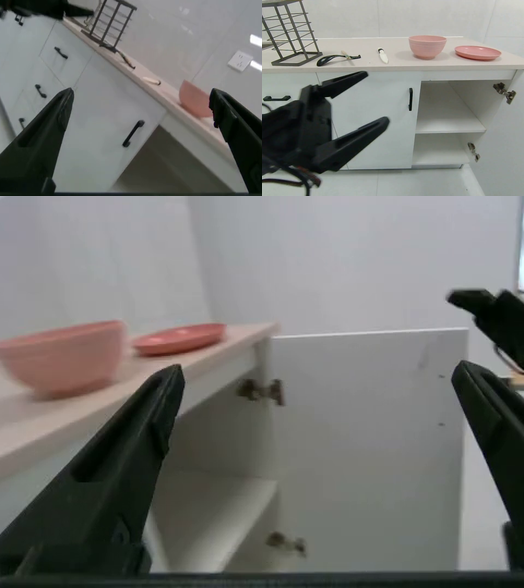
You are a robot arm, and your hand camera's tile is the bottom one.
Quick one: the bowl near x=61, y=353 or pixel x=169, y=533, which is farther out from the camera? Pixel x=169, y=533.
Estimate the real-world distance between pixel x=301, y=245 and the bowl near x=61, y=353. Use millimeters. ~1056 millimetres.
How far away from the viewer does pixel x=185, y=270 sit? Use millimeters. ~1480 millimetres.
